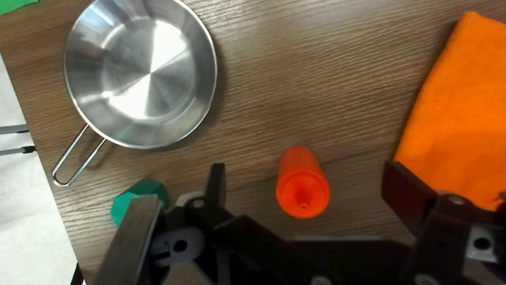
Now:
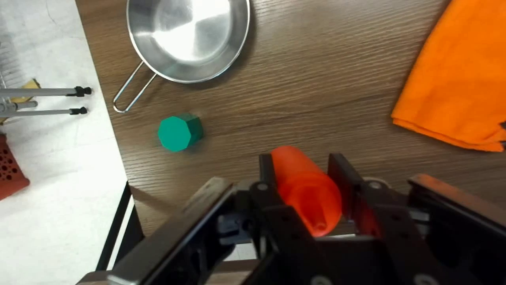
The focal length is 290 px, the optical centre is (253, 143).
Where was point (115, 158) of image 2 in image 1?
hidden
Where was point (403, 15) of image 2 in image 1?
[393, 62]
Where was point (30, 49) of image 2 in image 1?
out of view
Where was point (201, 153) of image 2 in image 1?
hidden
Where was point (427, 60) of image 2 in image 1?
[424, 113]
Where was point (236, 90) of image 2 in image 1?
[205, 151]
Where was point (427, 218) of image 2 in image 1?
on the gripper
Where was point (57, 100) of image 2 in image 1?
[7, 139]
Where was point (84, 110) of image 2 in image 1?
hidden
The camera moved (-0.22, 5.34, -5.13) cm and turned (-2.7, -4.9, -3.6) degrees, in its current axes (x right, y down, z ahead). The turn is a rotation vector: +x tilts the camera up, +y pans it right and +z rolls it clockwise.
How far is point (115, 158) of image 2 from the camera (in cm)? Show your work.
Same point in image 1: hidden, so can't triangulate
Depth ≈ 119.1 cm
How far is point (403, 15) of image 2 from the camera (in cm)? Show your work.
Same point in image 1: (393, 62)
Lens distortion: small
Corrected for the turn = (393, 62) rotated by (2.7, 4.9, 3.6) degrees = (433, 53)
Shift in y = 53 - 15 = 38 px
Pixels from centre = 53 - 143 = -90 px
Depth = (focal length · move down - pixels from centre · move ahead) / shift = (290 · 5.34 - (-90) · (-5.13)) / 38 = (1548.6 - 461.7) / 38 = 1086.9 / 38 = 28.6 cm
